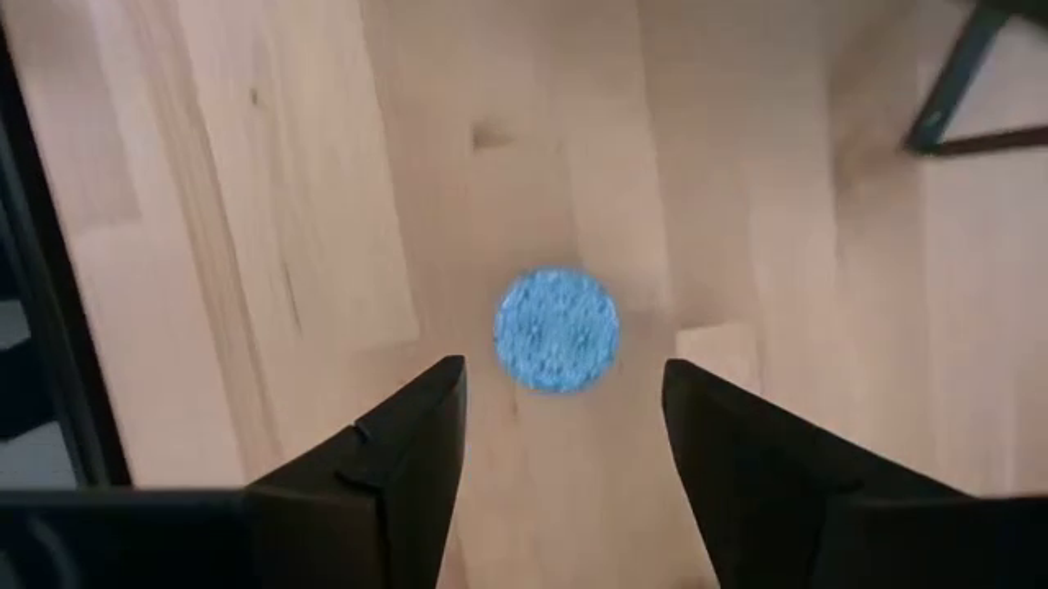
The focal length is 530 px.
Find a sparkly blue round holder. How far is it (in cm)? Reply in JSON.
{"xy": [557, 332], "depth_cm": 25.7}
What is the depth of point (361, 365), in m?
0.300
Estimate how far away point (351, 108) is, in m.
0.279
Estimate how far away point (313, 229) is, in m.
0.288
